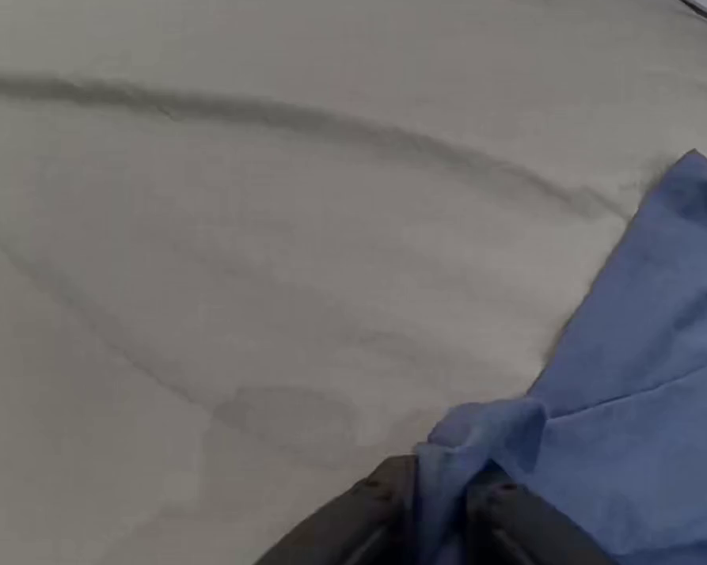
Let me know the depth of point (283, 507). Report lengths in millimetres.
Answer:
141 millimeters or so.
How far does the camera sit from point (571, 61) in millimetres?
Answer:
365 millimeters or so.
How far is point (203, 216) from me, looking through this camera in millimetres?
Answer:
205 millimeters or so.
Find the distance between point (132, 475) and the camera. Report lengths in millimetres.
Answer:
Depth: 140 millimeters.
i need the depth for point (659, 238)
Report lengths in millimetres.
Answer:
I'd say 232 millimeters.
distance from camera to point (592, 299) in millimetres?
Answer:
About 202 millimeters from the camera.
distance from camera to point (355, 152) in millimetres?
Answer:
That's 240 millimeters.
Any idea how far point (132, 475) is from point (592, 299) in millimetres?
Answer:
approx 215 millimeters
